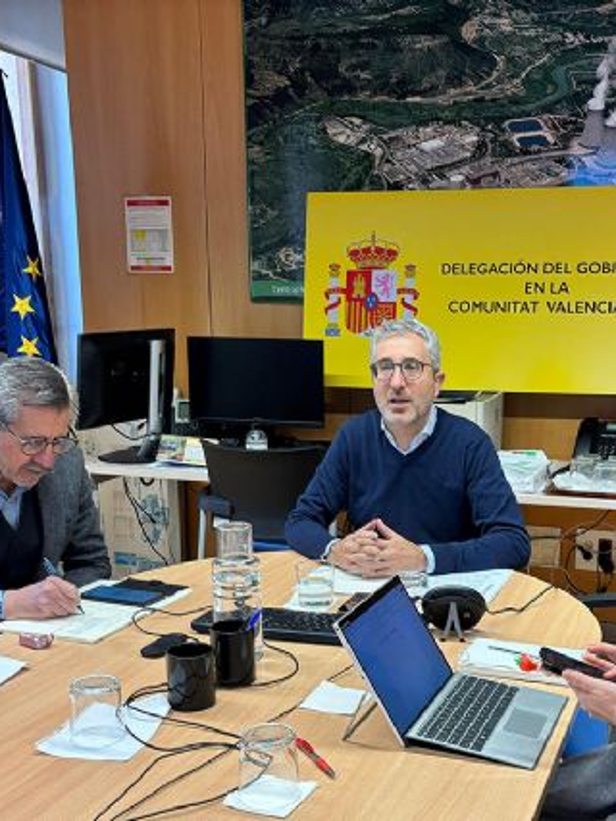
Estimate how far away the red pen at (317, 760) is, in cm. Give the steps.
Edge pixels: (295, 737), (335, 778)
True span parallel to the image plane ≈ 8.3 cm
Span in the image = sqrt((335 - 295)^2 + (778 - 737)^2) = 57 px
Focal length ≈ 850 px
Distance from the camera = focal length * true span / span in the image = 850 * 8.3 / 57 = 123.8 cm
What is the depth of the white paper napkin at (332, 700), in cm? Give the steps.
Edge pixels: (299, 707), (365, 692)
True span parallel to the image plane ≈ 11.4 cm
Span in the image = sqrt((365 - 299)^2 + (707 - 692)^2) = 68 px
Distance from the camera = focal length * true span / span in the image = 850 * 11.4 / 68 = 142.5 cm
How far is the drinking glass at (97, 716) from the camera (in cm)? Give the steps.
Edge pixels: (97, 674), (97, 748)
True span parallel to the image plane ≈ 11.7 cm
Span in the image = 748 - 674 = 74 px
Distance from the camera = focal length * true span / span in the image = 850 * 11.7 / 74 = 134.4 cm
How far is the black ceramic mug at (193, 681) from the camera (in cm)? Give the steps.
Edge pixels: (190, 640), (190, 712)
True span parallel to the image plane ≈ 11.8 cm
Span in the image = 712 - 640 = 72 px
Distance from the camera = focal length * true span / span in the image = 850 * 11.8 / 72 = 139.3 cm
